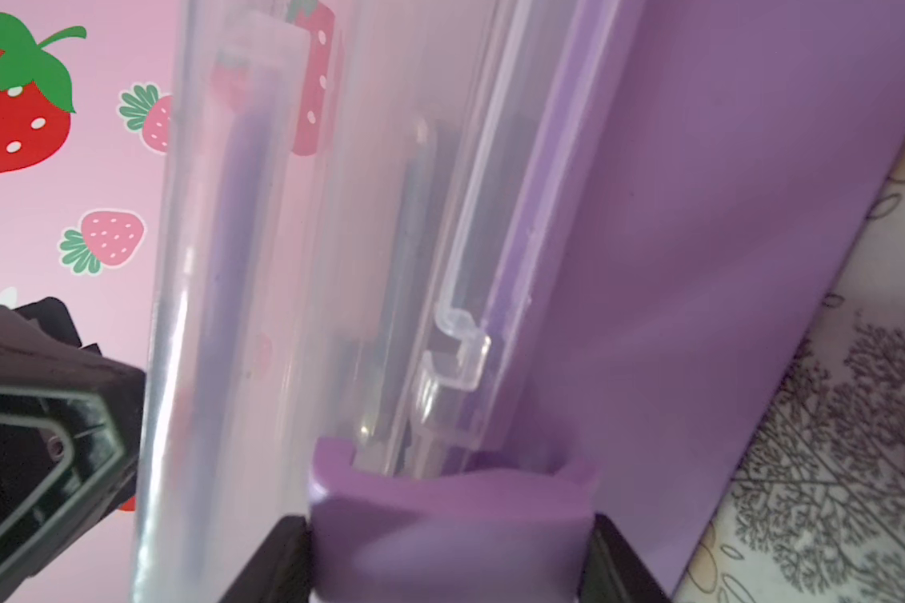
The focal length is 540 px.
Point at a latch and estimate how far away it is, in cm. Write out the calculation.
Location: (447, 522)
Endpoints: (314, 573), (575, 600)
Apparent size = √((575 − 314)² + (600 − 573)²) = 262 px
Real size ≈ 4.2 cm
Distance from the camera = focal length × real size / apparent size = 540 × 4.2 / 262 = 8.7 cm
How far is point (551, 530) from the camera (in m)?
0.08
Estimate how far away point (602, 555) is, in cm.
8.2
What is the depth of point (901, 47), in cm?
9.4
